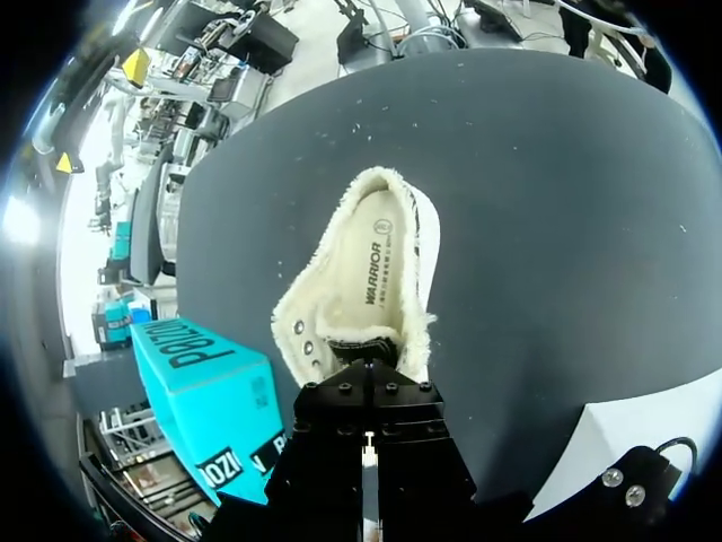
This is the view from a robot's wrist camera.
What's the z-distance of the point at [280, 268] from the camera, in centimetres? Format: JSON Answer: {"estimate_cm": 27.8}
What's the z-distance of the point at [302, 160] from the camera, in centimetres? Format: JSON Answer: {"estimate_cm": 25.8}
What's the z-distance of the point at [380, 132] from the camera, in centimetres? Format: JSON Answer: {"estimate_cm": 21.1}
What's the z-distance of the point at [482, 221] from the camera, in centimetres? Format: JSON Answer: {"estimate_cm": 17.5}
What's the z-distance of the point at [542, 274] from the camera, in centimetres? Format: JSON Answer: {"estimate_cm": 15.4}
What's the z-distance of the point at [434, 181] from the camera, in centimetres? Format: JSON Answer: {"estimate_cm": 19.1}
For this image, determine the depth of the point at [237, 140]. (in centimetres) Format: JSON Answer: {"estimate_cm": 33.7}
